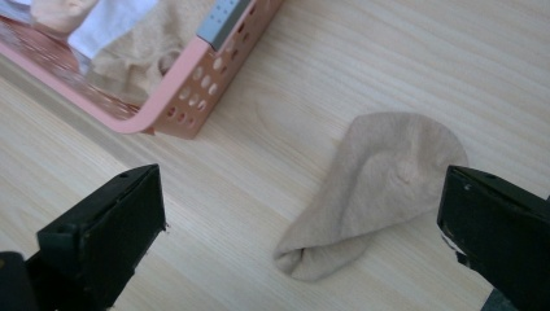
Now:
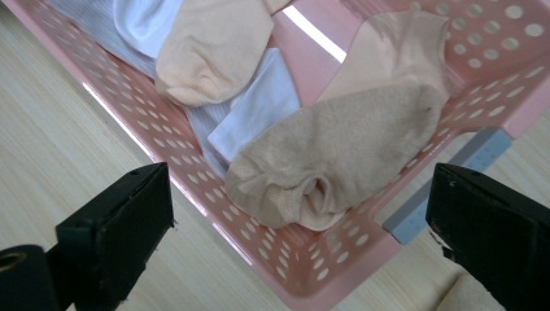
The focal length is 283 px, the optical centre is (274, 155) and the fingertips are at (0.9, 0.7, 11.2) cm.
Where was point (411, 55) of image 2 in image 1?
out of view
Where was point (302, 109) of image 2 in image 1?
[158, 3]
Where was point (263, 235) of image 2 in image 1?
[118, 104]
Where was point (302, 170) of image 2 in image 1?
[163, 52]
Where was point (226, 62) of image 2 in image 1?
out of view
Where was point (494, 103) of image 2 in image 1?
out of view
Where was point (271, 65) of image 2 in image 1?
out of view
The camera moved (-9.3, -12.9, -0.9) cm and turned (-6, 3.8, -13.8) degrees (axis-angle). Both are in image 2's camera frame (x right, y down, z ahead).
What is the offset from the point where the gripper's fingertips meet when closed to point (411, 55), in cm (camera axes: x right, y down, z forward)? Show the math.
Same point in image 1: out of view, so can't triangulate
Depth ≈ 21.4 cm
Right of the camera ≈ 10.5 cm
Down from the camera ≈ -7.7 cm
Offset = (right, down, depth) - fingertips = (10.5, -7.7, 21.4) - (0.9, 0.7, 11.2) = (9.6, -8.4, 10.2) cm
Between the fingers? no
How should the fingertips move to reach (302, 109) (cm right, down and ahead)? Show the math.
Same point in image 1: (158, 3)
Lens distortion: small
With the camera's turn undone = (158, 3) rotated by (6, -3.8, 13.8) degrees = (174, -71)
Parallax in y = -71 - 109 = -180 px
Pixels from centre = -71 - 155 = -226 px
Depth = (focal length * move down - pixels from centre * move ahead) / parallax = (283 * (-12.9) - (-226) * (-0.9)) / (-180) = (-3650.7 - 203.4) / (-180) = -3854.1 / (-180) = 21.4 cm
Right of the camera = (x - centre x) * depth / focal length = (302 - 274) * 21.4 / 283 = 2.1 cm
Down from the camera = (y - centre y) * depth / focal length = (109 - 155) * 21.4 / 283 = -3.5 cm
Offset = (right, down, depth) - fingertips = (2.1, -3.5, 21.4) - (0.9, 0.7, 11.2) = (1.2, -4.2, 10.2) cm
Between the fingers? no
